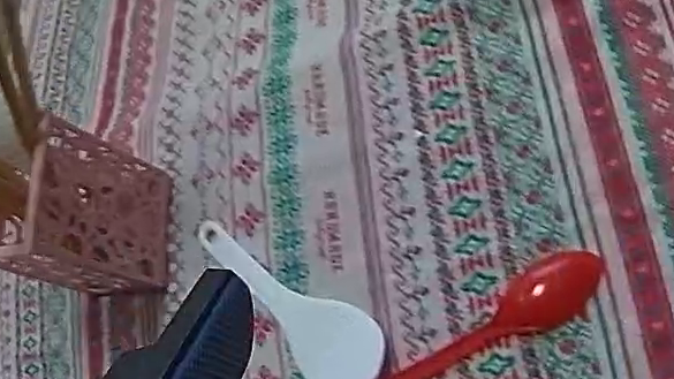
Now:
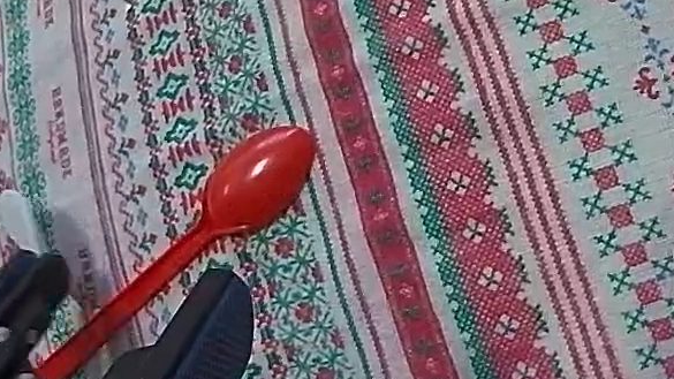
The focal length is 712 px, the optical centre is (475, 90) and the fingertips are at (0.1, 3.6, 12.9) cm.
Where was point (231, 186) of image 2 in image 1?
[525, 295]
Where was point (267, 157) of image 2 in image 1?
[561, 274]
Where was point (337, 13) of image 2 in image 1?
[627, 166]
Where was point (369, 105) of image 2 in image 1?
[652, 240]
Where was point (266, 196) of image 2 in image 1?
[558, 305]
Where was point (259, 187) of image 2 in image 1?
[552, 297]
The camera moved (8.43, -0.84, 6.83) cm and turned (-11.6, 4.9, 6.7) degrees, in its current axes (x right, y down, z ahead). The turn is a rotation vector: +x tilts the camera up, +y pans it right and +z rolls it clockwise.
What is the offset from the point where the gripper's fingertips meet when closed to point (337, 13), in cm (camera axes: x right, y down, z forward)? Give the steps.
Match in image 1: (627, 166)
Lens distortion: small
Corrected for the turn = (627, 166) rotated by (11.6, -4.9, -6.7) degrees = (564, 7)
Disparity in x = 564 - 337 = 227 px
Pixels from centre = 564 - 475 = 89 px
Depth = (focal length * move right - pixels from centre * move ahead) / disparity = (712 * 8.43 - 89 * 6.83) / 227 = (6002.16 - 607.87) / 227 = 5394.29 / 227 = 23.8 cm
Right of the camera = (x - centre x) * depth / focal length = (337 - 475) * 23.8 / 712 = -4.6 cm
Down from the camera = (y - centre y) * depth / focal length = (13 - 90) * 23.8 / 712 = -2.6 cm
Offset = (right, down, depth) - fingertips = (-4.6, -2.6, 23.8) - (0.1, 3.6, 12.9) = (-4.7, -6.2, 10.9) cm
Between the fingers? no
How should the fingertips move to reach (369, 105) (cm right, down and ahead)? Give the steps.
Match in image 1: (652, 240)
Lens distortion: small
Corrected for the turn = (652, 240) rotated by (11.6, -4.9, -6.7) degrees = (593, 75)
Disparity in x = 593 - 369 = 224 px
Pixels from centre = 593 - 475 = 118 px
Depth = (focal length * move right - pixels from centre * move ahead) / disparity = (712 * 8.43 - 118 * 6.83) / 224 = (6002.16 - 805.94) / 224 = 5196.22 / 224 = 23.2 cm
Right of the camera = (x - centre x) * depth / focal length = (369 - 475) * 23.2 / 712 = -3.5 cm
Down from the camera = (y - centre y) * depth / focal length = (105 - 90) * 23.2 / 712 = 0.5 cm
Offset = (right, down, depth) - fingertips = (-3.5, 0.5, 23.2) - (0.1, 3.6, 12.9) = (-3.6, -3.1, 10.3) cm
Between the fingers? no
